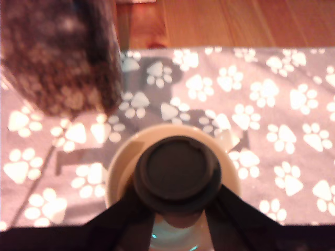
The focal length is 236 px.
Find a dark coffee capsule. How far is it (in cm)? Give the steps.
Position in the image: (177, 175)
Endpoints: (152, 209), (203, 143)
Apparent size = √((203 − 152)² + (209 − 143)²) = 83 px
Actual size ≈ 3.3 cm
Distance = focal length × actual size ÷ apparent size = 236 × 3.3 ÷ 83 = 9.4 cm
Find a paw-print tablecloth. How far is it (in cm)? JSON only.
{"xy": [272, 114], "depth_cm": 26.1}
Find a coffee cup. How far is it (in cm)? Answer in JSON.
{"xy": [118, 175], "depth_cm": 15.3}
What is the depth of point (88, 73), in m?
0.187
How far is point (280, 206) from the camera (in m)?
0.220
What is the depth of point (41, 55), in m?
0.160
